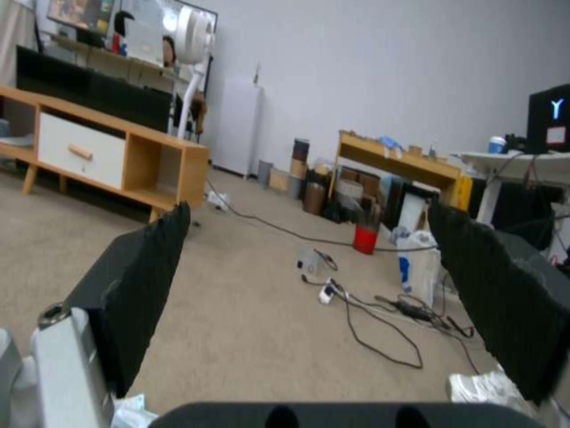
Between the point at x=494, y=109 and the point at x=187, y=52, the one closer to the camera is the point at x=187, y=52.
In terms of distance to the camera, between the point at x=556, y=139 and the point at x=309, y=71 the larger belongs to the point at x=309, y=71.
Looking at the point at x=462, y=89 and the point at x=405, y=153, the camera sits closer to the point at x=405, y=153.
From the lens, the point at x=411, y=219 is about 3.28 m away.
